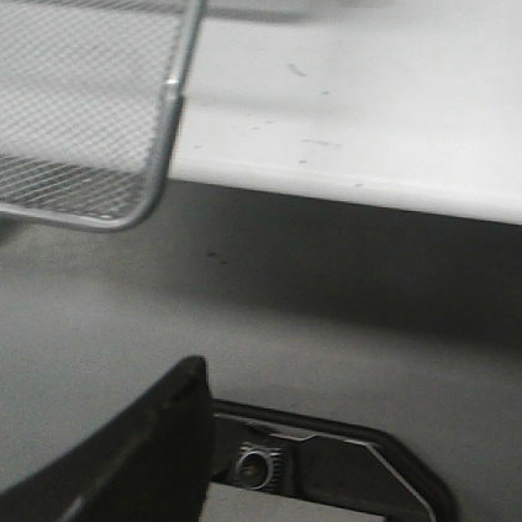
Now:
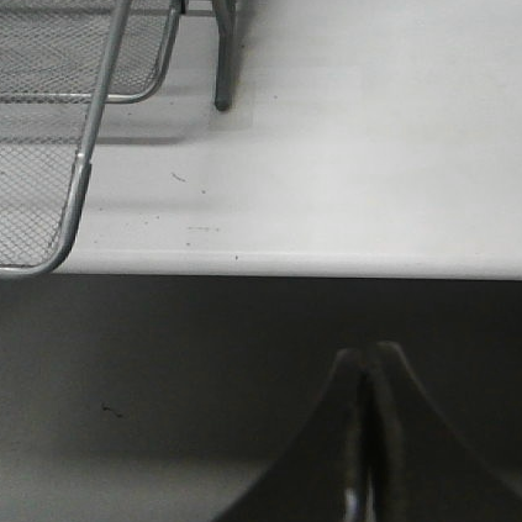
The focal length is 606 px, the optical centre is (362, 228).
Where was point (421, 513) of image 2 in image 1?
on the gripper
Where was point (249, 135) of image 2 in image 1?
[390, 17]
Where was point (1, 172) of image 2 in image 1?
[92, 43]
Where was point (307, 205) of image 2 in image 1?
[458, 124]
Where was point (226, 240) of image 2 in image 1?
[351, 161]
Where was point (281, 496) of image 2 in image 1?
on the gripper
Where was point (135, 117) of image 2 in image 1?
out of view
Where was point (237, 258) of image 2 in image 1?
[363, 187]
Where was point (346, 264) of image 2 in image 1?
[501, 211]
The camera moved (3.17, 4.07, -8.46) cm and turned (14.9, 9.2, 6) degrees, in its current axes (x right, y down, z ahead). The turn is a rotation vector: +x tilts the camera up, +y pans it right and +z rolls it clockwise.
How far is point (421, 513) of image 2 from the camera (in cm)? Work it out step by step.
Match in image 1: it moves with the camera, so can't triangulate
Depth ~ 6.3 cm
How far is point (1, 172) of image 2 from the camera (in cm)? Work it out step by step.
Match in image 1: (92, 43)
Lens distortion: small
Without the rotation = (92, 43) rotated by (-14.9, -9.2, -6) degrees = (-32, 233)
Disparity in y = 233 - 172 = 61 px
Pixels from centre = 233 - 228 = 5 px
Depth = (focal length * move down - pixels from centre * move ahead) / disparity = (606 * 4.07 - 5 * (-8.46)) / 61 = (2466.42 - (-42.3)) / 61 = 2508.72 / 61 = 41.1 cm
